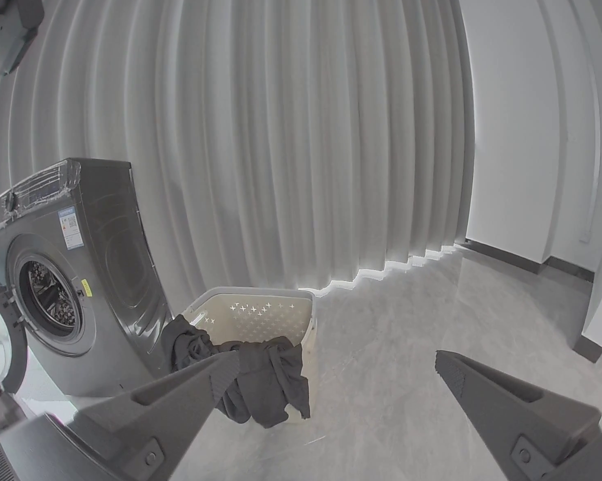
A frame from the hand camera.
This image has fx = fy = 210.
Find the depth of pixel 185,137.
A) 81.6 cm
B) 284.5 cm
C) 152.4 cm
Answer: A) 81.6 cm
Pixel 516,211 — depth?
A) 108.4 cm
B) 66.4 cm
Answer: A) 108.4 cm
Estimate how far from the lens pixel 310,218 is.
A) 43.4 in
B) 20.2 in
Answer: A) 43.4 in
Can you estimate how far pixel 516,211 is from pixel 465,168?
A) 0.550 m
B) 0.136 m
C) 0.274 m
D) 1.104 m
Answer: A) 0.550 m
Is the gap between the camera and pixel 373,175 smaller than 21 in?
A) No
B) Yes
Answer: A) No
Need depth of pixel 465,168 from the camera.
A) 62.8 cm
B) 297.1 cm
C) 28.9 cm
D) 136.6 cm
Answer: D) 136.6 cm
